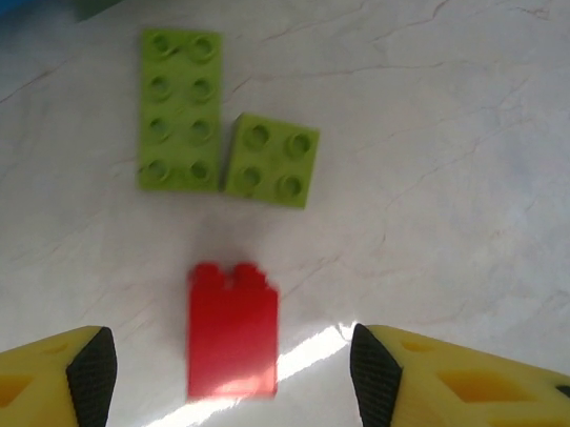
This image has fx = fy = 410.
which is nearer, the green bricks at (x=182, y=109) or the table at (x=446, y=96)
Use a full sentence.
Of the table at (x=446, y=96) and the green bricks at (x=182, y=109), the one nearer the lens is the green bricks.
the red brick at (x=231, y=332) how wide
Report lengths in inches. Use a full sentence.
In reality, the red brick at (x=231, y=332) is 1.2 inches wide.
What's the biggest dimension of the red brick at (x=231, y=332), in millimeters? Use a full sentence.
In the real world, the longest dimension of the red brick at (x=231, y=332) is about 50 millimeters.
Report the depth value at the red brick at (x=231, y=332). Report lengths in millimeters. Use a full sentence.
The red brick at (x=231, y=332) has a depth from the camera of 143 millimeters.
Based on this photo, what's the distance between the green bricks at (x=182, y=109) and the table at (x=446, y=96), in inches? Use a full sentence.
The distance of the green bricks at (x=182, y=109) from the table at (x=446, y=96) is about 4.7 inches.
